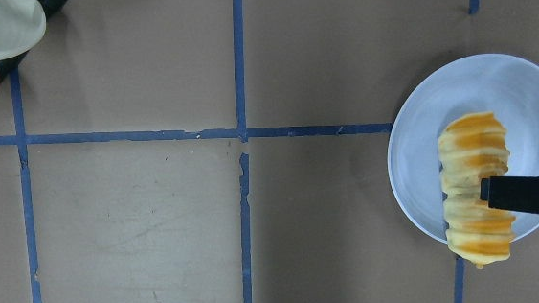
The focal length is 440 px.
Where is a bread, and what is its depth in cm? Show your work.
Pixel: (474, 152)
Edges: (470, 113), (483, 265)
Size in the image = sqrt((483 - 470)**2 + (265 - 113)**2) = 153 px
True size ~ 15.2 cm
Distance from the camera = focal length * true size / size in the image = 440 * 15.2 / 153 = 43.7 cm
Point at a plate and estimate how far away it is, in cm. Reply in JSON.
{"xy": [495, 82], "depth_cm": 46.4}
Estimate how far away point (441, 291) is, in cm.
50.6
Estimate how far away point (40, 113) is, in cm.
47.7
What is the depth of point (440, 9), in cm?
46.0
